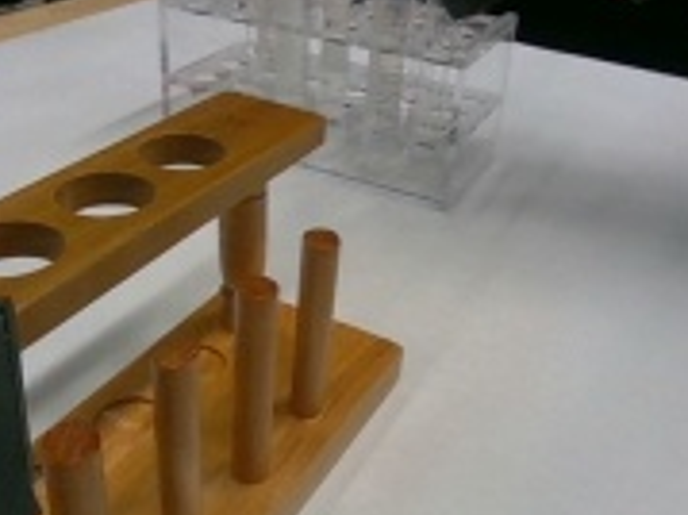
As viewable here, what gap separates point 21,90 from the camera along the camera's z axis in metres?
0.48

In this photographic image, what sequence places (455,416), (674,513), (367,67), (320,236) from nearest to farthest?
(320,236), (674,513), (455,416), (367,67)

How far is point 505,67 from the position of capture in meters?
0.42

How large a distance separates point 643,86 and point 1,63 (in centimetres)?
41.0

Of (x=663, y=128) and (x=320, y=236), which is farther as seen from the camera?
(x=663, y=128)

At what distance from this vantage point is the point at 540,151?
0.45 metres

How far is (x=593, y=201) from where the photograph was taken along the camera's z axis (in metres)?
0.40

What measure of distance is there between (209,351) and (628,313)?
0.16 metres

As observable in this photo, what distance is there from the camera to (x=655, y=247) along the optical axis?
369mm

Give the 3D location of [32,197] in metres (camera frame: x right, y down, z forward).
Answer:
(-0.069, -0.013, 0.188)

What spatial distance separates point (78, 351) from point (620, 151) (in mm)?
316

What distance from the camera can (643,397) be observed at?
0.28m

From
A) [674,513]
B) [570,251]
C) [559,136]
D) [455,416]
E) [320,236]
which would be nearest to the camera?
[320,236]

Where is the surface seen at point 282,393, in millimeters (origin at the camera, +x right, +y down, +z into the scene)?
(-18, 40, 244)

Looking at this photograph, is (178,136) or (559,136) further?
(559,136)

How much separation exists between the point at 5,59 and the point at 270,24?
0.22 meters

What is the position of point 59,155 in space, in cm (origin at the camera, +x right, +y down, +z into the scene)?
(-13.7, -4.9, 40.6)

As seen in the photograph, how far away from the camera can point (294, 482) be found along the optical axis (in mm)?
216

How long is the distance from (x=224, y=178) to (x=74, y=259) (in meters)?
0.05

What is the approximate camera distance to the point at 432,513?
0.747 ft

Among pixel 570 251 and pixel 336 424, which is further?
pixel 570 251

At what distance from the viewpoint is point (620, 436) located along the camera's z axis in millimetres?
260

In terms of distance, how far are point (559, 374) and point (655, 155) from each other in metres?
0.22
